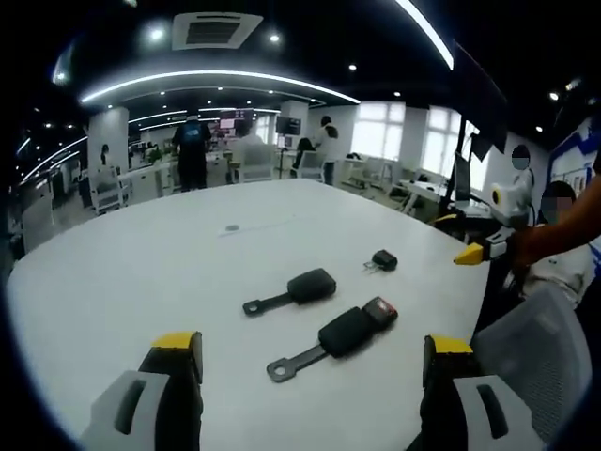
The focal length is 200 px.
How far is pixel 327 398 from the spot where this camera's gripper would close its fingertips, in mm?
137

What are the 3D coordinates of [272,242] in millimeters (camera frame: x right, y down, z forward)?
(-91, 5, 486)

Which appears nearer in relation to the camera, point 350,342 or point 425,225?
point 350,342

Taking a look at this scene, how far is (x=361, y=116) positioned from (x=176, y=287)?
20.025 feet

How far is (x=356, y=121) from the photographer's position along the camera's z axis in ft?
16.283

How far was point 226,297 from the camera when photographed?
304 millimetres

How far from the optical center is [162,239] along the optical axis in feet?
1.440

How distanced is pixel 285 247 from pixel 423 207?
2376 millimetres

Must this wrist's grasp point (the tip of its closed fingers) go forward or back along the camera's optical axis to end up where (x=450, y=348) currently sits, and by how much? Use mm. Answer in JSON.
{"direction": "back", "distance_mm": 46}

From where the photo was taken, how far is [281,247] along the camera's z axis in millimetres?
469

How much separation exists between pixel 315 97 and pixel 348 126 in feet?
4.629

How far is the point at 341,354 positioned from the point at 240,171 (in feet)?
9.092

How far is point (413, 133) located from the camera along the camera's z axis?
3.889 m

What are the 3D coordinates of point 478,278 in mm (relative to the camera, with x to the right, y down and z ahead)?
(483, 108, 408)

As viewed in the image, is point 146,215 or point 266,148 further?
point 266,148

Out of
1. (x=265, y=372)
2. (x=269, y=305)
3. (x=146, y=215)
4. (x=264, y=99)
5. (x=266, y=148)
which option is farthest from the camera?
(x=264, y=99)

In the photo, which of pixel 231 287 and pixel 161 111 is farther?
pixel 161 111

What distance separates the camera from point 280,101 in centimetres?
525.8

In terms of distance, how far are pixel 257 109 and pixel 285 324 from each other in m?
6.786

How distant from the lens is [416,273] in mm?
418

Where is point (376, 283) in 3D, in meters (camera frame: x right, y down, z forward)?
(0.134, 0.086, 0.379)

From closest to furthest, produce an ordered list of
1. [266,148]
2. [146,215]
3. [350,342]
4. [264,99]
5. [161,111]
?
[350,342] → [146,215] → [266,148] → [161,111] → [264,99]

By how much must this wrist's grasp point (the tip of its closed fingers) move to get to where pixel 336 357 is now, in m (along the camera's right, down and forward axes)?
(0.032, 0.094, 0.112)

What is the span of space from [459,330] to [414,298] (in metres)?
0.118

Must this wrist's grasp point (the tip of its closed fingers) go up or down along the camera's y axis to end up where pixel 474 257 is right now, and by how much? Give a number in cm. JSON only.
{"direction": "up", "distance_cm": 3.2}

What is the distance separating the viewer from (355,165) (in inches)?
172.89

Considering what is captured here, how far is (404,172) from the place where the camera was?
4126 millimetres
